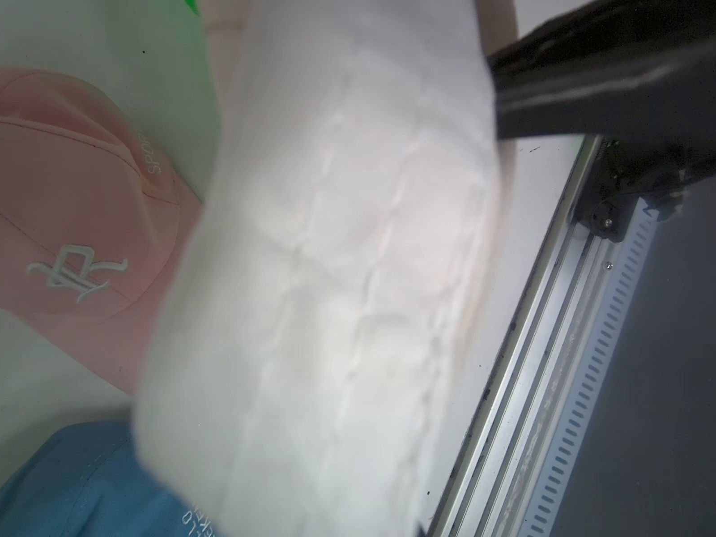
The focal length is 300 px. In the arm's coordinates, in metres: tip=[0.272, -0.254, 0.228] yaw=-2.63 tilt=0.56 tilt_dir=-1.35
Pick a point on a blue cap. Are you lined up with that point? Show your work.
Blue cap: at (72, 488)
Spot straight below the gripper: (319, 331)
Offset right in the image ≈ -0.165 m
Offset up in the image ≈ -0.079 m
Image right, in the arm's axes = (cos(yaw), sin(yaw)) = (cos(-2.63), sin(-2.63)) = (-0.872, -0.490)
Image up, in the arm's axes = (-sin(yaw), cos(yaw)) = (0.490, -0.872)
Move = offset right · image right + offset up · image up = -0.165 · (-0.872, -0.490) + (-0.079) · (0.490, -0.872) = (0.105, 0.150) m
Goal = tip + move = (0.272, -0.254) + (0.105, 0.150) = (0.377, -0.104) m
Length of the move = √(0.105² + 0.150²) = 0.183 m
Lined up (within 0.02 m)? 0.183 ≥ 0.02, so no
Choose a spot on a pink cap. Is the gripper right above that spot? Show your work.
Pink cap: at (49, 209)
Spot straight below the gripper: (319, 331)
Offset right in the image ≈ -0.173 m
Offset up in the image ≈ 0.090 m
Image right, in the arm's axes = (cos(yaw), sin(yaw)) = (cos(-2.63), sin(-2.63)) = (-0.872, -0.490)
Image up, in the arm's axes = (-sin(yaw), cos(yaw)) = (0.490, -0.872)
Move = offset right · image right + offset up · image up = -0.173 · (-0.872, -0.490) + 0.090 · (0.490, -0.872) = (0.195, 0.006) m
Goal = tip + move = (0.272, -0.254) + (0.195, 0.006) = (0.467, -0.248) m
Length of the move = √(0.195² + 0.006²) = 0.195 m
Lined up (within 0.02 m)? 0.195 ≥ 0.02, so no
